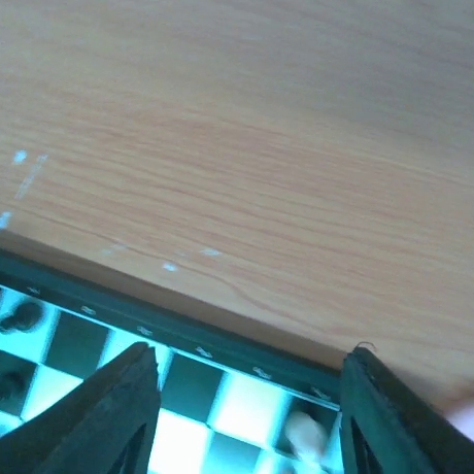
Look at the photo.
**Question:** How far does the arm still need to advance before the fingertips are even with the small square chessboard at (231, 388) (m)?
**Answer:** approx. 0.080 meters

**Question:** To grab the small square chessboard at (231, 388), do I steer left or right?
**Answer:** left

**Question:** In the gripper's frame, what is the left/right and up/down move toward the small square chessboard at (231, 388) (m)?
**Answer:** left 0.012 meters, down 0.094 meters

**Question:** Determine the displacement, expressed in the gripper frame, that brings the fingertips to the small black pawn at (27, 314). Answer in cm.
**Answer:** left 11.9 centimeters, down 6.1 centimeters, forward 9.5 centimeters

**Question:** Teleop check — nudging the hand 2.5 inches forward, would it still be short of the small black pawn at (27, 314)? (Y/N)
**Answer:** Y

